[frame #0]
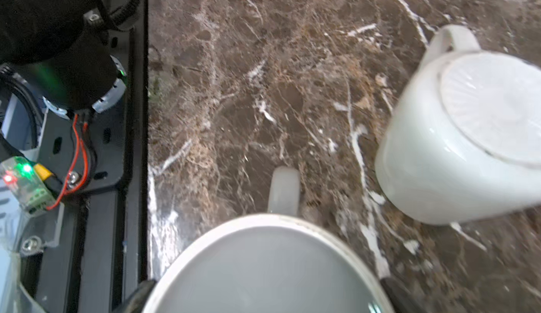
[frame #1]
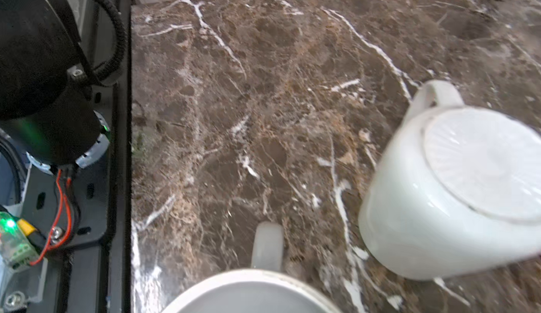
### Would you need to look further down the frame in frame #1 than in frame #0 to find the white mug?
yes

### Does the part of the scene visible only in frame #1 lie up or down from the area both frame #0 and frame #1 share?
up

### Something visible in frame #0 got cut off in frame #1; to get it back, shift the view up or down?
down

